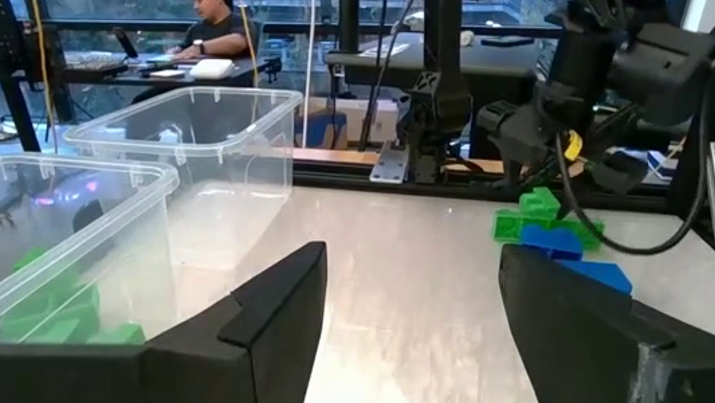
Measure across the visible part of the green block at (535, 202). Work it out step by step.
True size ≈ 4.6 cm
Endpoints: (519, 202), (558, 202)
Size in pixels = 558 - 519 = 39 px
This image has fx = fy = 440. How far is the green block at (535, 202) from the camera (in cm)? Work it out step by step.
Distance = focal length * true size / size in pixels = 440 * 4.6 / 39 = 51.9 cm
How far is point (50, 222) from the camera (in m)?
0.387
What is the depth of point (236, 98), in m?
0.610
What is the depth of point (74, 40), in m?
3.320
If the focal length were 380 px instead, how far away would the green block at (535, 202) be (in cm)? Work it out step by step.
Distance = focal length * true size / size in pixels = 380 * 4.6 / 39 = 44.8 cm
